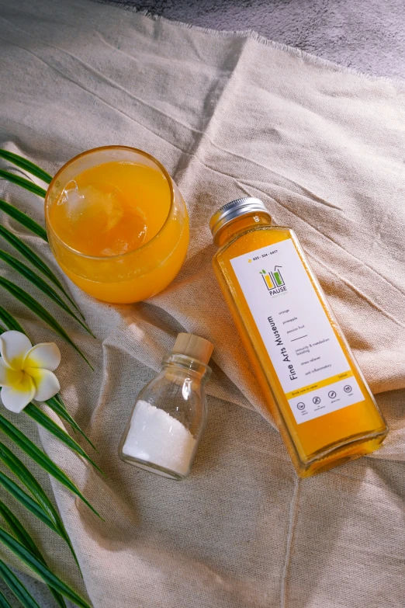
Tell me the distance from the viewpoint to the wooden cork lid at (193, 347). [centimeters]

59.2cm, roughly.

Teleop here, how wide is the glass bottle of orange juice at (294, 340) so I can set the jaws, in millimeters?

Around 62mm across.

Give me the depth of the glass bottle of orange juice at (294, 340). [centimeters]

56.9cm, roughly.

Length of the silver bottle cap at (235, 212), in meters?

I'd guess 0.038m.

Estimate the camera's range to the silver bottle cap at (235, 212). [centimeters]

Its depth is about 58.2cm.

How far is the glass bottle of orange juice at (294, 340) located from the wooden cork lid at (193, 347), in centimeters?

Somewhere around 7.0cm.

